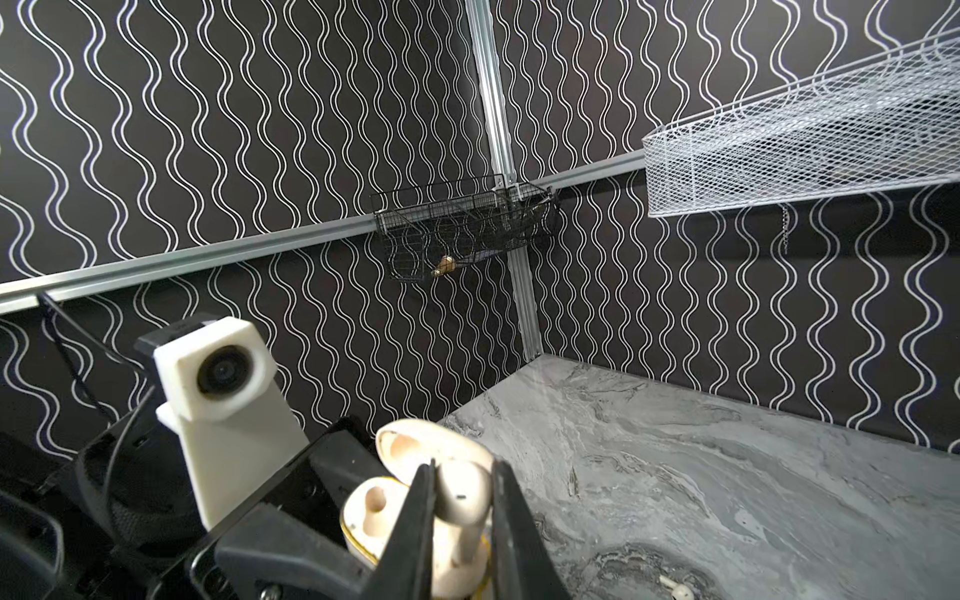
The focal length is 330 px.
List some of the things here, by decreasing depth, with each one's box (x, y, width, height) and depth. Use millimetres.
- black wire basket: [371, 175, 187, 107]; 712 mm
- small white object: [154, 317, 154, 213]; 150 mm
- small white object: [436, 460, 56, 104]; 91 mm

